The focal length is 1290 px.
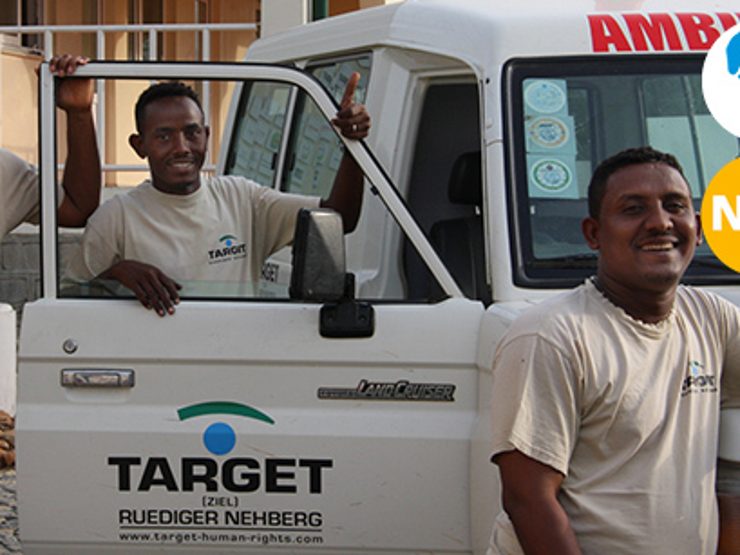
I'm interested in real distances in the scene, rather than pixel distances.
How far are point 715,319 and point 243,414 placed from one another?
48.4 inches

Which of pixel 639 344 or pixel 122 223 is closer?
pixel 639 344

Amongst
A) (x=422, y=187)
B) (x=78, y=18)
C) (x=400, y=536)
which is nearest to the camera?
(x=400, y=536)

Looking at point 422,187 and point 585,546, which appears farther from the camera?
point 422,187

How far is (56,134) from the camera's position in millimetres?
3340

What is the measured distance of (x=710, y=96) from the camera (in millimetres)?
3661

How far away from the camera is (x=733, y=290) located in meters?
3.41

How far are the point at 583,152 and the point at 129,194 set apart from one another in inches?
50.2

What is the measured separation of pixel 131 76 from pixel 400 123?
3.14 feet

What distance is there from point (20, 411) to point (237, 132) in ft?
6.76

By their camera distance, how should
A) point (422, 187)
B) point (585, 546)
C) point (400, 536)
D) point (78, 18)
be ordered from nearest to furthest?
1. point (585, 546)
2. point (400, 536)
3. point (422, 187)
4. point (78, 18)

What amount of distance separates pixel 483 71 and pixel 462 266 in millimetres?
666

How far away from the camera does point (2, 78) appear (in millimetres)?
10002

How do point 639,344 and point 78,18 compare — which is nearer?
point 639,344

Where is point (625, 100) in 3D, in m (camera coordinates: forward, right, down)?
(3.64, 0.71, -0.49)

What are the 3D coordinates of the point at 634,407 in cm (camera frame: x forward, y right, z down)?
(257, 52, 26)

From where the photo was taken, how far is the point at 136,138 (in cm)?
373

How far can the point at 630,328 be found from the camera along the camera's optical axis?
2658 mm

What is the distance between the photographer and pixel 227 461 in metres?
3.35

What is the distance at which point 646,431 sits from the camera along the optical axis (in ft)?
8.44

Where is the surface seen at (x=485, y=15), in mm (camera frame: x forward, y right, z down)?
(3722, 331, -751)

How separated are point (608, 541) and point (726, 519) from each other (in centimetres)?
28

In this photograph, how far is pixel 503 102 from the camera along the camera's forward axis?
3.55 metres
